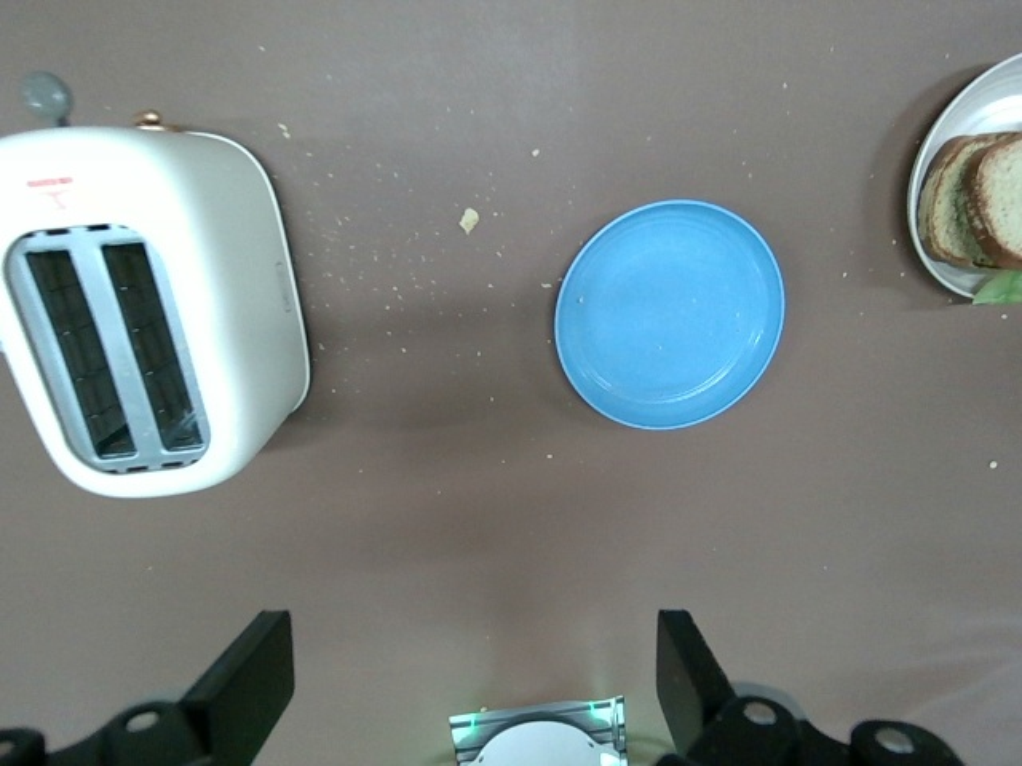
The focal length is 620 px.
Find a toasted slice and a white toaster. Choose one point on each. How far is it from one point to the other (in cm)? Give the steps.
Toasted slice: at (992, 179), depth ≈ 47.0 cm
White toaster: at (154, 331), depth ≈ 38.8 cm
Difference across the image ≈ 60.6 cm
Depth difference = 47.0 − 38.8 = 8.2 cm
Distance = √(difference across the image² + depth difference²) = √(60.6² + 8.2²) = 61.2 cm
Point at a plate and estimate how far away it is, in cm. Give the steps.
Location: (668, 318)
Edges: (585, 399), (754, 230)
Apparent size = √((754 − 585)² + (399 − 230)²) = 239 px
Actual size ≈ 19.8 cm
Depth = focal length × actual size ÷ apparent size = 620 × 19.8 ÷ 239 = 51.4 cm
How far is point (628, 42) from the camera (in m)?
0.47
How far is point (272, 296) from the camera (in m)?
0.45
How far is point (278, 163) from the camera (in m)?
0.48
